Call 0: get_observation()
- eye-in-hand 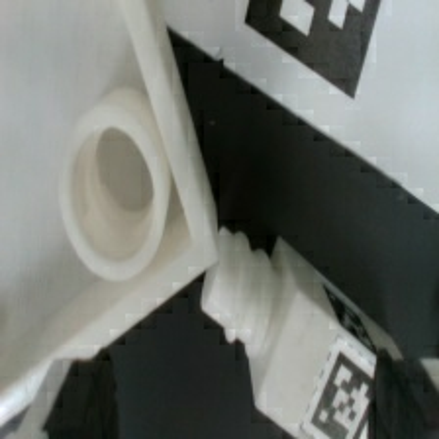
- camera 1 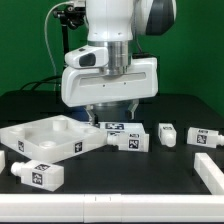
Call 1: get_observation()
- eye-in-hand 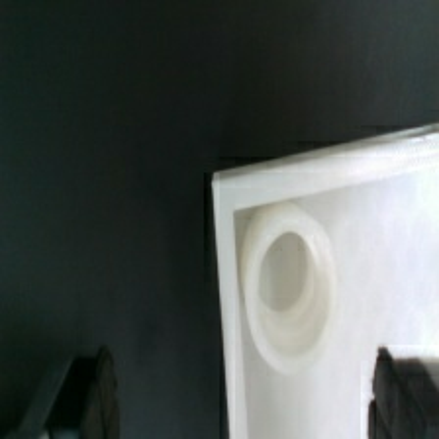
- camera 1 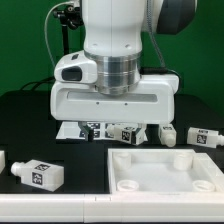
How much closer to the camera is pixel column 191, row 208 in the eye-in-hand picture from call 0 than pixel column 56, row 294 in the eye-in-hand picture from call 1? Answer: 0.039 m
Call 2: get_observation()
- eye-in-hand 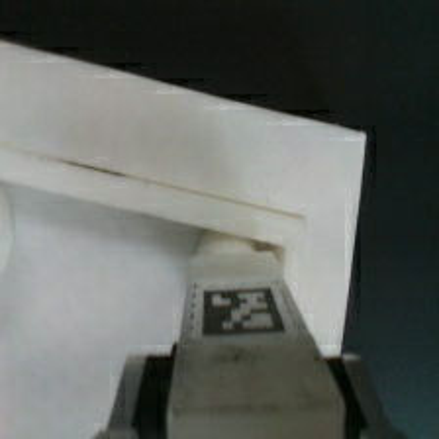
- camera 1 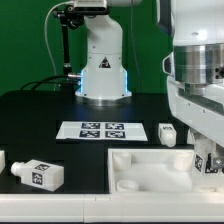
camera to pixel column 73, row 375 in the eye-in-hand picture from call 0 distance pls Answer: About 0.075 m
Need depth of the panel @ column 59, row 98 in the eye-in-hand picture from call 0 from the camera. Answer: About 0.122 m
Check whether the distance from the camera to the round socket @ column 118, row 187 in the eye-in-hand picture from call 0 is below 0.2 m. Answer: Yes
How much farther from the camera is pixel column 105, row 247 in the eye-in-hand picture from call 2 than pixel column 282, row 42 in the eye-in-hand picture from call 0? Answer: 0.023 m
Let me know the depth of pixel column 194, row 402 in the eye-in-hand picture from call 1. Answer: About 0.142 m
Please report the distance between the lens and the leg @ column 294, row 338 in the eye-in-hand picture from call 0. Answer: About 0.113 m
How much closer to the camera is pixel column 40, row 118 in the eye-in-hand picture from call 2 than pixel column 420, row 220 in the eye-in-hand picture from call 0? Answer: 0.026 m
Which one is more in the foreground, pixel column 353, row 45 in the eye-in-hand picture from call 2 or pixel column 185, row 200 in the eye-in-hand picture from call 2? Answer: Pixel column 185, row 200 in the eye-in-hand picture from call 2
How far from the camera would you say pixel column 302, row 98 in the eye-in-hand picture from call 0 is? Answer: About 0.127 m
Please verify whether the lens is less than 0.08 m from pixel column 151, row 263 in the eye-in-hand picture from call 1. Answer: No
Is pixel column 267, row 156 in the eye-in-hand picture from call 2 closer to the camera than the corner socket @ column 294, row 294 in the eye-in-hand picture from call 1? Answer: Yes
